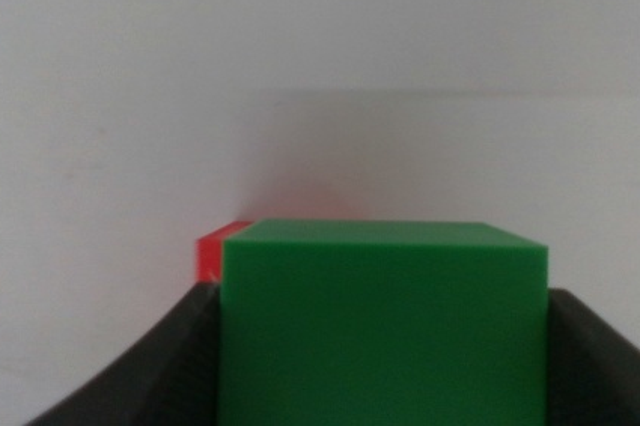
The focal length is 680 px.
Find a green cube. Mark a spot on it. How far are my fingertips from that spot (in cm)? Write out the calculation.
Where the fingertips would meet: pixel (377, 336), depth ≈ 11.9 cm
Green cube: pixel (384, 313), depth ≈ 11.2 cm
Forward = object depth - fingertip depth = 11.2 - 11.9 = -0.7 cm
Right of the fingertips ≈ 0.1 cm
Down from the fingertips ≈ -0.5 cm
Total distance = √(forward² + right² + down²) = √((-0.7)² + 0.1² + (-0.5)²) = 0.9 cm
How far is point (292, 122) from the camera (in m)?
0.241
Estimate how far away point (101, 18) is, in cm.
24.2
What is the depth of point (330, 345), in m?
0.112
